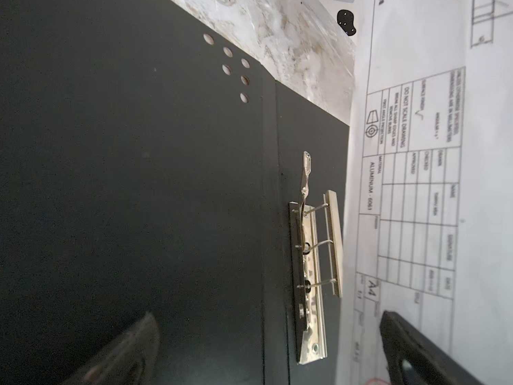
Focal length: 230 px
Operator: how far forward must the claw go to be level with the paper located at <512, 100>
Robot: The approach-axis offset between the TCP and the paper located at <512, 100> is 21mm.
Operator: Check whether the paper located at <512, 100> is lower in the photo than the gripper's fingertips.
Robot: No.
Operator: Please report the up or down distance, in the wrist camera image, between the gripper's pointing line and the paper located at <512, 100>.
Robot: To bring the jaws onto the paper located at <512, 100> vertically in the wrist view, the gripper should travel 81mm up.
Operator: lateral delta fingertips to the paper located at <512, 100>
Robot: The lateral move that lines the hand up with the paper located at <512, 100> is 84mm right.
